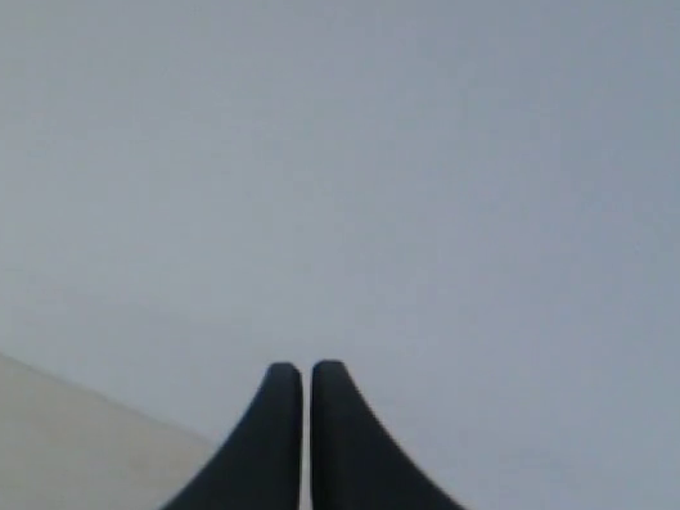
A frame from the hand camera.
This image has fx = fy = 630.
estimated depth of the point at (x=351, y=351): 63.3 centimeters.
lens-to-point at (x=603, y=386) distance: 55.9 centimeters.
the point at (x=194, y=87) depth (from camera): 57.4 centimeters.
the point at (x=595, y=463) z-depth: 59.1 centimeters.
